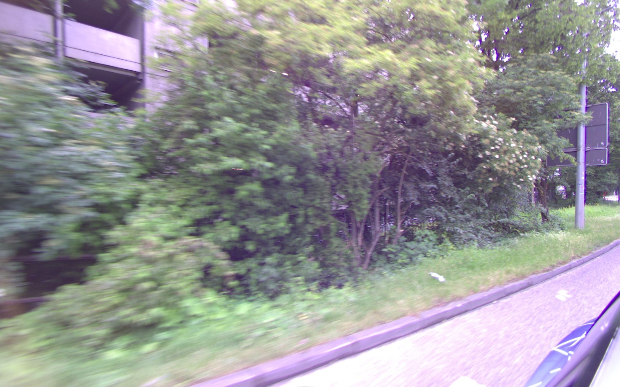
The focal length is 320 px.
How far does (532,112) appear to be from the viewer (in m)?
9.90

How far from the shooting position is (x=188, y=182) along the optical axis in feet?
18.2

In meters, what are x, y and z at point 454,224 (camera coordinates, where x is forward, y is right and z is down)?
(8.42, 3.91, 0.89)

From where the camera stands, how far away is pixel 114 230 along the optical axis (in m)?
3.76

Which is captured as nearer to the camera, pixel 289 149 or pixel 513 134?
pixel 289 149

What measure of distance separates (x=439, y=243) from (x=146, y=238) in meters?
8.09

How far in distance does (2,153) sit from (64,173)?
2.02 feet

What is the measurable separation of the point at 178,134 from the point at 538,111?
10.2 meters

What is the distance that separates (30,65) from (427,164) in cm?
778

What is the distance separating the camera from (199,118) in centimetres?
578

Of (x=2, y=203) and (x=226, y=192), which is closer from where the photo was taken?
(x=2, y=203)

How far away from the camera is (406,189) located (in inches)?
345

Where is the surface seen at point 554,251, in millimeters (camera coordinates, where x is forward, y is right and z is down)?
(6738, 5238, 1246)

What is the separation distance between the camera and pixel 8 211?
10.9ft

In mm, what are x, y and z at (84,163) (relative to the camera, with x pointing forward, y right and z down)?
(4375, -3022, -353)

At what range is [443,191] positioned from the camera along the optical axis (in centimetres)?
870

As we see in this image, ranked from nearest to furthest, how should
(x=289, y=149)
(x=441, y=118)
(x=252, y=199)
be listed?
(x=289, y=149) < (x=252, y=199) < (x=441, y=118)

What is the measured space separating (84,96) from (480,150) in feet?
32.8

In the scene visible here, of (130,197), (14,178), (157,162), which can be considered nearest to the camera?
(14,178)

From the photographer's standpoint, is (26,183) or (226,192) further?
(226,192)

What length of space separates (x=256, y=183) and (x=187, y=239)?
1.52 metres

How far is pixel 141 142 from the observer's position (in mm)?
6369

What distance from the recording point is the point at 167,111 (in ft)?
18.3
